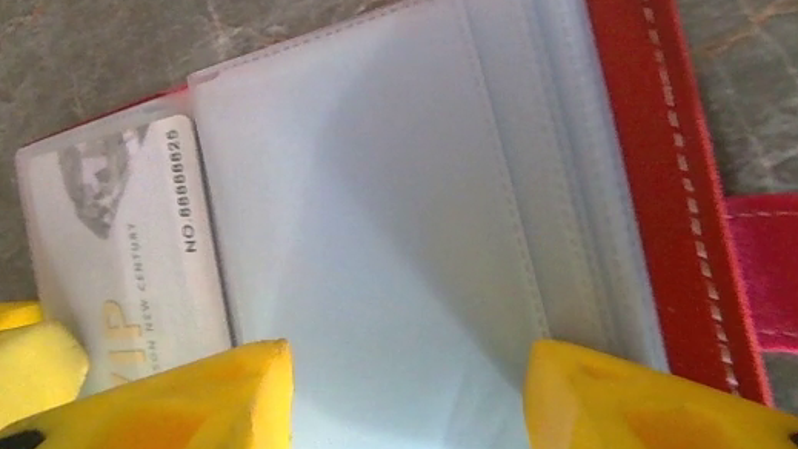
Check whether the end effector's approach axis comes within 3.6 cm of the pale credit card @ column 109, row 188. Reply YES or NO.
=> NO
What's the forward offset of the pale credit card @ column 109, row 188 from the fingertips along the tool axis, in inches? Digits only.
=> 1.7
